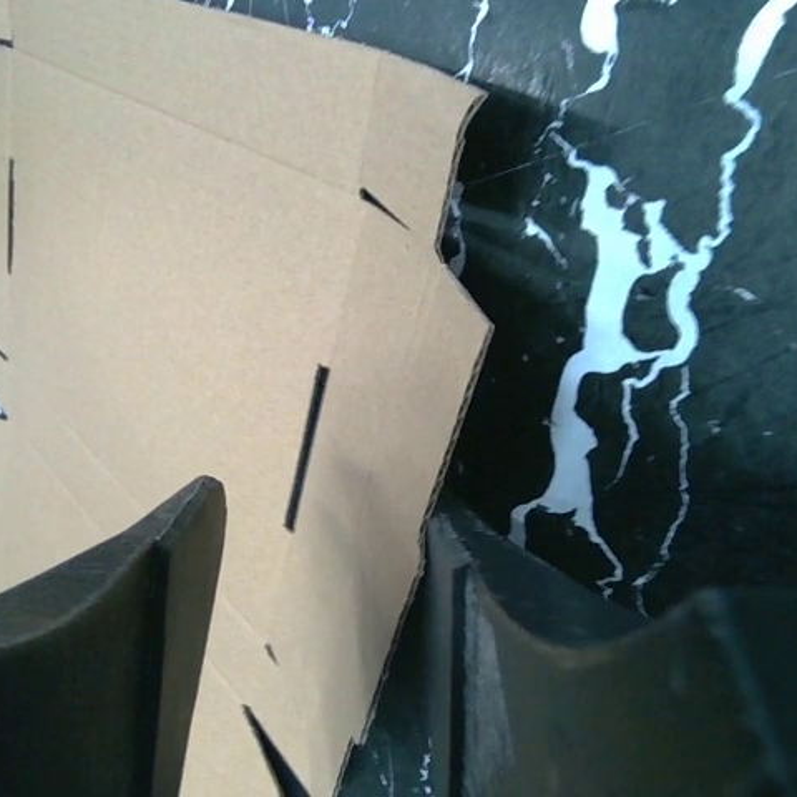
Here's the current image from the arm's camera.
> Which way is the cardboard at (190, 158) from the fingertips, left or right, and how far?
left: 1.4 in
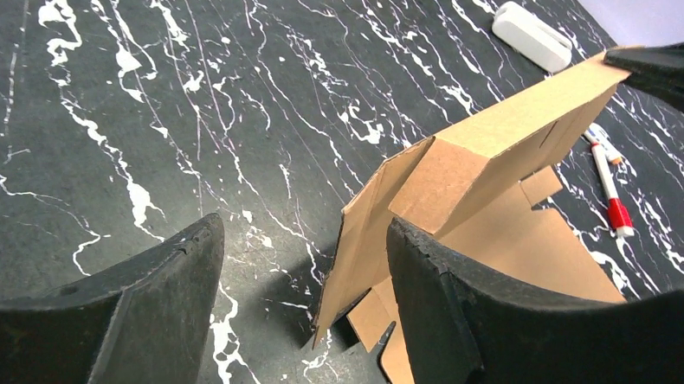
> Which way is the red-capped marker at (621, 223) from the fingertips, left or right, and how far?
right: 12.7 in
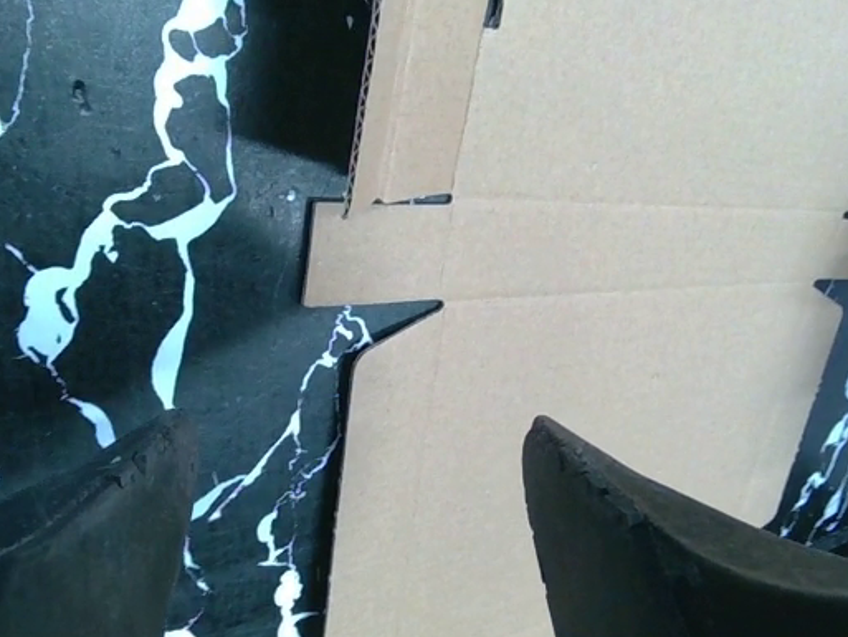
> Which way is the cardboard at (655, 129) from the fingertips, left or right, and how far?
right: 3.5 in
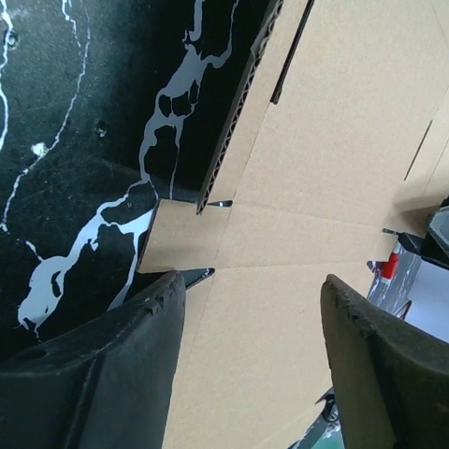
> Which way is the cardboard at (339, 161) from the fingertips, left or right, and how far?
right: 1.8 in
